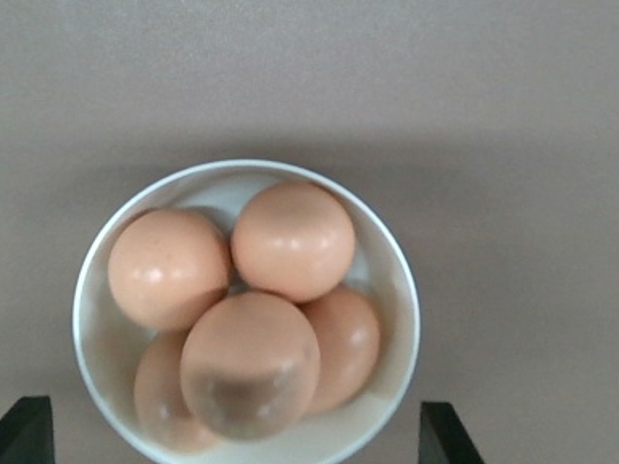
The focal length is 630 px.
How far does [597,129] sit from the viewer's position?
0.822ft

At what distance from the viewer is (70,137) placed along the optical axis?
9.51 inches

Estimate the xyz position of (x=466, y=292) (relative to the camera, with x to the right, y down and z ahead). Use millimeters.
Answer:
(65, 25, 266)

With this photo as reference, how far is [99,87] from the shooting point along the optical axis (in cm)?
23.7

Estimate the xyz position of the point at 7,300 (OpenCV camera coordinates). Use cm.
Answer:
(-12.7, 2.9, 25.8)

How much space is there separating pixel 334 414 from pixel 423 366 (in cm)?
5.3

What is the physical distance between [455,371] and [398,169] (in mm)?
92

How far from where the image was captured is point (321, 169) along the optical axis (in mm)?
249

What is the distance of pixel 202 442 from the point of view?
226mm

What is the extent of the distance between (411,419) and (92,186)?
0.169 m

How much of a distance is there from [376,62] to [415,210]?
0.062m

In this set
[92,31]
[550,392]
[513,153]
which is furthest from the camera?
[550,392]

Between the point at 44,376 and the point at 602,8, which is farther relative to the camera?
the point at 44,376

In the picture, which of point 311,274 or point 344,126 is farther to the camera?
point 344,126

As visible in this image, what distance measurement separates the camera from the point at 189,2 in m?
0.230

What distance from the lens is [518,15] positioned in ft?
0.779

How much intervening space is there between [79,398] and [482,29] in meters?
0.227

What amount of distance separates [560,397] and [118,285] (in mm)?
196

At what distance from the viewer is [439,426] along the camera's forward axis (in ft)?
0.452

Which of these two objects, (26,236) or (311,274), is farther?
(26,236)

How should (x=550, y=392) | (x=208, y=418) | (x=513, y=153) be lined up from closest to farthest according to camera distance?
(x=208, y=418)
(x=513, y=153)
(x=550, y=392)

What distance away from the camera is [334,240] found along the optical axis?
0.209m

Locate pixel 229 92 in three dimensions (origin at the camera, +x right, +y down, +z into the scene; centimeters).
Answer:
(-3.1, -5.5, 24.0)
